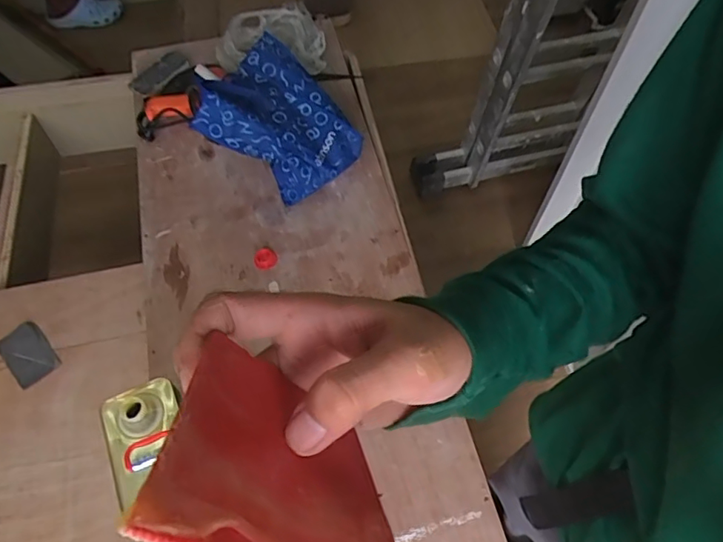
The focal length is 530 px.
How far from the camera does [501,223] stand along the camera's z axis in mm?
1611

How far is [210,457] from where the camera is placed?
15.7 centimetres

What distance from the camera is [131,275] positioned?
1.012m

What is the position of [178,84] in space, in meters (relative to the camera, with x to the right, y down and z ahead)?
(-0.382, -0.388, 1.110)

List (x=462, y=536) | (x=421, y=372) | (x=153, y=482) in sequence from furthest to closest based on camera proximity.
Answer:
(x=462, y=536), (x=421, y=372), (x=153, y=482)

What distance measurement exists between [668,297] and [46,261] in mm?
1511

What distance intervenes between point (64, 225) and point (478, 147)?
1166mm

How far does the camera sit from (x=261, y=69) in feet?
3.273

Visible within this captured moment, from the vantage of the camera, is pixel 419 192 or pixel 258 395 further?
pixel 419 192

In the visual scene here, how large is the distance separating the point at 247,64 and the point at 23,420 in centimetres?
73.5

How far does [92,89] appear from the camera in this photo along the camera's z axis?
1.165 meters

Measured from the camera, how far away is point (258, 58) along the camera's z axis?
98.9 centimetres

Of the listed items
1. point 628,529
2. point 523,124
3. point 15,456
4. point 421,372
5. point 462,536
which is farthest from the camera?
point 523,124

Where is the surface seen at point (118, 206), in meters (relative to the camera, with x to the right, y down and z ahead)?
(-0.735, -0.194, 1.614)

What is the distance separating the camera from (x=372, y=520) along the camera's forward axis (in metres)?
0.202

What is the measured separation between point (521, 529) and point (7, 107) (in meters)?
1.345

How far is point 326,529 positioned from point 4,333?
1.001m

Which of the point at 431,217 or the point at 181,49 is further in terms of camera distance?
the point at 431,217

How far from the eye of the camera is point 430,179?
1.577 m

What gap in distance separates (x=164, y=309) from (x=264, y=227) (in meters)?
0.235

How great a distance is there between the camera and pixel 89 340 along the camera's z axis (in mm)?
954

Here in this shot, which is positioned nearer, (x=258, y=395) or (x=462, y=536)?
(x=258, y=395)

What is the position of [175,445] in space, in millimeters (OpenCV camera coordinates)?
(-52, 49, 148)
